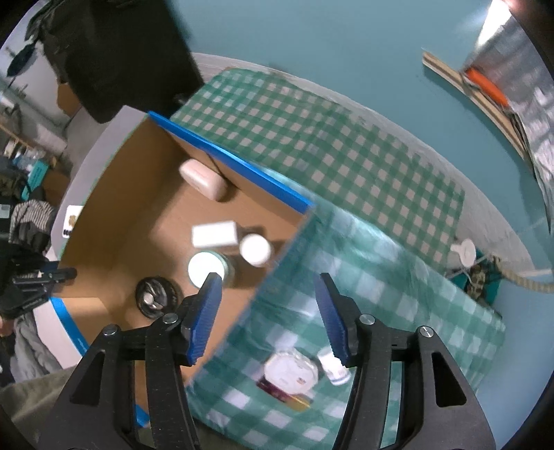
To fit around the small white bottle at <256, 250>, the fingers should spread three centimetres.
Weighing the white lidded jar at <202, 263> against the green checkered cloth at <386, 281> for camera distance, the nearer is the white lidded jar.
